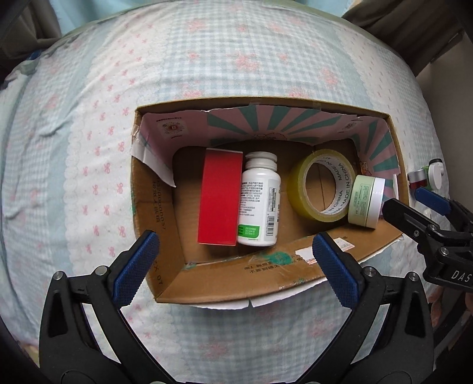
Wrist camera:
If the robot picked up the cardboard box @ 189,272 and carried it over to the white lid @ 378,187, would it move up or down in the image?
Up.

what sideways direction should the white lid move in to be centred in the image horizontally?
Left.

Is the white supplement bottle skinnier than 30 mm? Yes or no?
No.

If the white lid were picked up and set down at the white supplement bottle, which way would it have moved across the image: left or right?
Left.

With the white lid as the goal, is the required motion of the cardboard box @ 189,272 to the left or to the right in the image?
Right.

